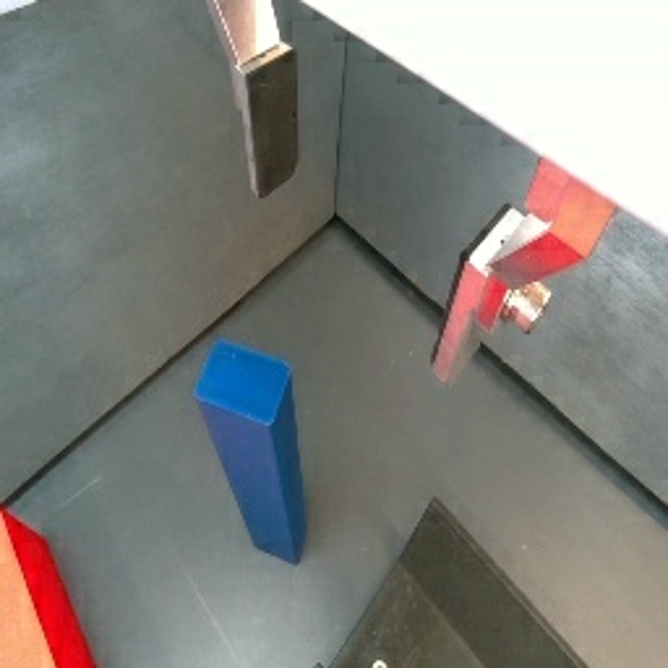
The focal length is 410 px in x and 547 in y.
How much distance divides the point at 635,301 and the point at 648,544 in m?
0.124

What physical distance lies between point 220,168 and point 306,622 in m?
0.243

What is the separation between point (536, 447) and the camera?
30.3 centimetres

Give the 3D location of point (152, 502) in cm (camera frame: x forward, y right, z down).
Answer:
(28.6, -12.2, 8.7)

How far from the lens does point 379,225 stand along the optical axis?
1.234 feet

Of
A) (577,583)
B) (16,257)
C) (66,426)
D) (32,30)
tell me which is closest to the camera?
(32,30)

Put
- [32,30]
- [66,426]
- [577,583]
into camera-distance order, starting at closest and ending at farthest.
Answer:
[32,30]
[577,583]
[66,426]

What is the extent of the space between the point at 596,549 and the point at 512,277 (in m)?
0.247

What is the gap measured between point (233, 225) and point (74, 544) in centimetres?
20.6

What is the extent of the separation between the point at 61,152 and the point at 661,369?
1.234 ft

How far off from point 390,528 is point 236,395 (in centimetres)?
16.8

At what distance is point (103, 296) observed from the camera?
0.277 metres

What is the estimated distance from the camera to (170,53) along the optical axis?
244 mm

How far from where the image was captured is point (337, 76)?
1.121ft

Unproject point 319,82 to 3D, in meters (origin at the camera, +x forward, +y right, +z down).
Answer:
(0.331, -0.005, -0.155)

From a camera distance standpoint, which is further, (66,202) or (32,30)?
(66,202)

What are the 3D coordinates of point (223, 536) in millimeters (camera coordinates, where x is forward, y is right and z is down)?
(275, -70, 101)

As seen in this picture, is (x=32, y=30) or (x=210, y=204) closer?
(x=32, y=30)

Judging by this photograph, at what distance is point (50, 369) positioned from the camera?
10.65 inches

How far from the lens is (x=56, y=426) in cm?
29.0

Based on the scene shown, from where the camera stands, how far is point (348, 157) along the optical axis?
1.231 ft

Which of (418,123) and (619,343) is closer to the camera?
(619,343)

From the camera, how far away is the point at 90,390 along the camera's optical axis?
0.299m
